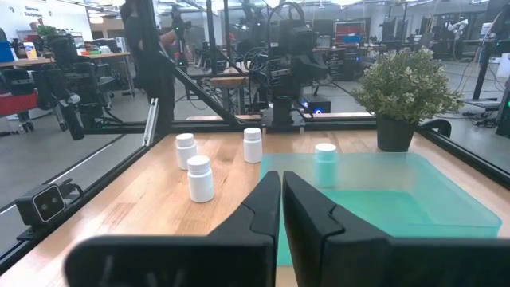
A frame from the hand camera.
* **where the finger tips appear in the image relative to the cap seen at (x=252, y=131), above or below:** below
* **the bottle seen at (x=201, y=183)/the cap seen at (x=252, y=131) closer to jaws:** bottle
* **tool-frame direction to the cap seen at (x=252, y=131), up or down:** down
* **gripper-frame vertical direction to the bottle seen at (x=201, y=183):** down
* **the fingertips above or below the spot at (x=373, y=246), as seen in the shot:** above
